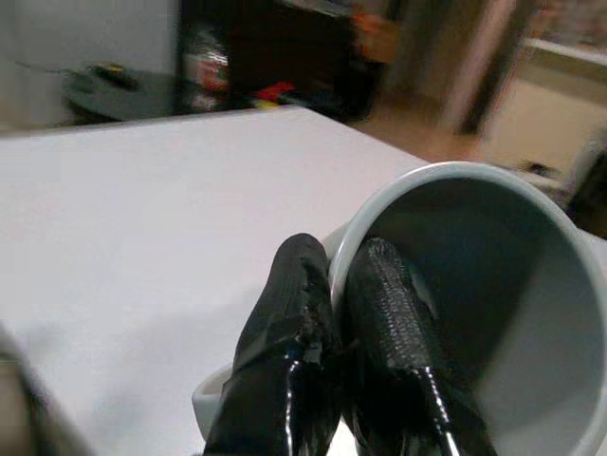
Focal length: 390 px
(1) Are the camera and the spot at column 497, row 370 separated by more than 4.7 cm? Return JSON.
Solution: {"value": true}
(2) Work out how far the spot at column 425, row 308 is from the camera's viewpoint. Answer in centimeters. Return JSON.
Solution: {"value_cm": 6.5}
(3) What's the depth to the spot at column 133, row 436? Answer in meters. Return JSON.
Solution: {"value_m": 0.206}
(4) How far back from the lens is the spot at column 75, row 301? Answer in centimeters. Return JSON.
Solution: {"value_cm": 26.5}
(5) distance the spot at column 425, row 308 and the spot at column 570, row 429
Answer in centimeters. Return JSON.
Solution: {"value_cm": 5.4}
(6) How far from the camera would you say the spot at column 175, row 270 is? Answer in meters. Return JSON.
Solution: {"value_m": 0.315}
